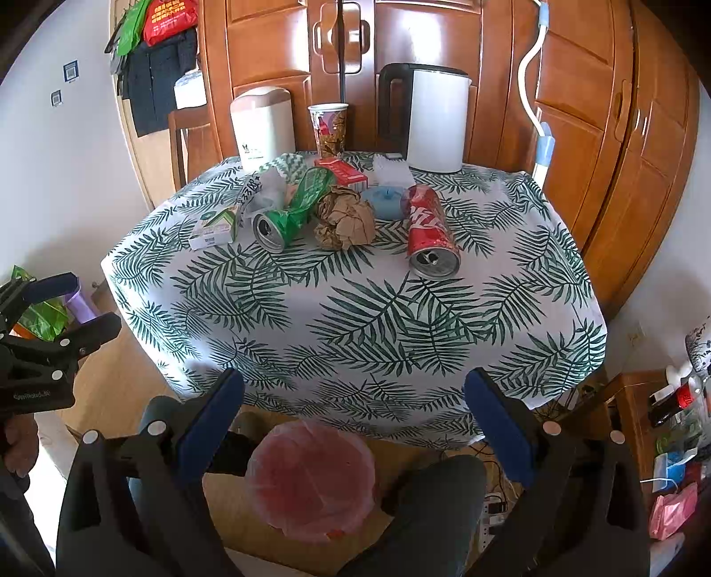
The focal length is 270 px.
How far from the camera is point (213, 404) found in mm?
83

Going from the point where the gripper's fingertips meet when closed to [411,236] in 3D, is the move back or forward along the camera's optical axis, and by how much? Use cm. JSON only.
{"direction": "forward", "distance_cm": 14.3}

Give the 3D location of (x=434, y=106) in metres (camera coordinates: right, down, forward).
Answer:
(0.159, -0.364, 0.419)

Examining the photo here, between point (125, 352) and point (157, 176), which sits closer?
point (125, 352)

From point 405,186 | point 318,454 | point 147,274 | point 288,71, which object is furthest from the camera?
point 318,454

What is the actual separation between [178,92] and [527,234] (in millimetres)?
1372

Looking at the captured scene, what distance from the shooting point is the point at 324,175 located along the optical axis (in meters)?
0.348

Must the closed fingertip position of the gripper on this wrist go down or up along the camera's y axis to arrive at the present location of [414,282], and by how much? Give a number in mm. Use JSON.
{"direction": "up", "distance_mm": 50}

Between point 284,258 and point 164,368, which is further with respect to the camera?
point 164,368

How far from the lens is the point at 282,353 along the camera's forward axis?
1.237 feet

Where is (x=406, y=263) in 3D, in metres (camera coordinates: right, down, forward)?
(0.064, -0.037, 0.315)

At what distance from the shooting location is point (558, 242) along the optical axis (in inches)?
13.30

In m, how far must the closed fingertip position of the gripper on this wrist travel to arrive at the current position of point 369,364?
0.217

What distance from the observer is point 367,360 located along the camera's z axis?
0.332 m

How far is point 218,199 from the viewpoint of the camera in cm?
47.4

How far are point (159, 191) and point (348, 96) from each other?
69.71 inches

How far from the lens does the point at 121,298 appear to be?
41.1 centimetres

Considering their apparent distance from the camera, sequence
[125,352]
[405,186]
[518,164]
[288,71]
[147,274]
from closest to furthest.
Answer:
[147,274] → [405,186] → [288,71] → [518,164] → [125,352]

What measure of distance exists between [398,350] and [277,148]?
0.514 m

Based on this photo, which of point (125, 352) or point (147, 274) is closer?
point (147, 274)

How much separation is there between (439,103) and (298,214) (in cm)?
37.2

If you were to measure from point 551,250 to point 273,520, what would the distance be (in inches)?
29.20

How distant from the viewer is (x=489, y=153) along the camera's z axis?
0.561 m

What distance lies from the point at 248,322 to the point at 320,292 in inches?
4.70

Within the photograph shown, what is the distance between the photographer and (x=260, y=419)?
0.883 meters

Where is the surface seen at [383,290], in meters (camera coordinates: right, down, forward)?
(0.033, -0.005, 0.284)

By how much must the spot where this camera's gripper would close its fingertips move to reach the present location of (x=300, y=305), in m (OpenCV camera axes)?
(-0.055, -0.025, 0.157)
